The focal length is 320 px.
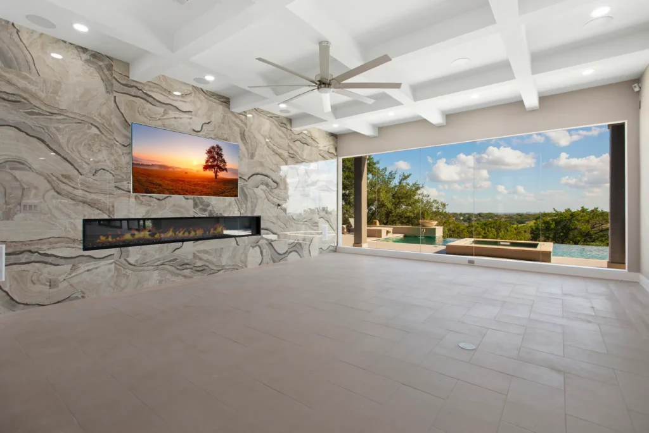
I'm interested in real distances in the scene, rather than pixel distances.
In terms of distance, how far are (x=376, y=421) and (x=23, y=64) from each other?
5274 mm

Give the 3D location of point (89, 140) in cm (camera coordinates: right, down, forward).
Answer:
(-319, -103, 433)

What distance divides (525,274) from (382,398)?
506 cm

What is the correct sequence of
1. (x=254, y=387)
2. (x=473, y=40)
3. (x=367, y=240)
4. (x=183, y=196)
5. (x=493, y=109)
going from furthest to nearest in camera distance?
(x=367, y=240) → (x=493, y=109) → (x=183, y=196) → (x=473, y=40) → (x=254, y=387)

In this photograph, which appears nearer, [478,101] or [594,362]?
[594,362]

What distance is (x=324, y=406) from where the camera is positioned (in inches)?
77.3

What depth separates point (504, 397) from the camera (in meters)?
2.06

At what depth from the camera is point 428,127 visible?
7.42 m

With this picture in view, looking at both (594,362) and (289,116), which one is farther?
(289,116)

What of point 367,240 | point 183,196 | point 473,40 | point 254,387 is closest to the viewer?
point 254,387

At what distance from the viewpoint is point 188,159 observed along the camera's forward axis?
18.1 feet

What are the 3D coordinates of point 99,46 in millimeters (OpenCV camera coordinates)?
(-3010, -2273, 4273)

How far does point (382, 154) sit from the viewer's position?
8438mm

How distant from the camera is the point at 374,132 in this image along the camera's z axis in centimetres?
815

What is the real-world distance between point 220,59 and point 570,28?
4541 millimetres

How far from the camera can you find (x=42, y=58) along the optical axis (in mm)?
3951

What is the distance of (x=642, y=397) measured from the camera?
205 centimetres

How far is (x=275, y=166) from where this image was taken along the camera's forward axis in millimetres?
7137

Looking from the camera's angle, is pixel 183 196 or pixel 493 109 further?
pixel 493 109

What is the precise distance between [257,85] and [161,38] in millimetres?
1611

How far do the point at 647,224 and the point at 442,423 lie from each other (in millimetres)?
5219

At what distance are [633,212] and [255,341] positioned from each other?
629cm

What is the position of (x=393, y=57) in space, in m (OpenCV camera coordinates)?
(0.89, -2.05, 4.11)
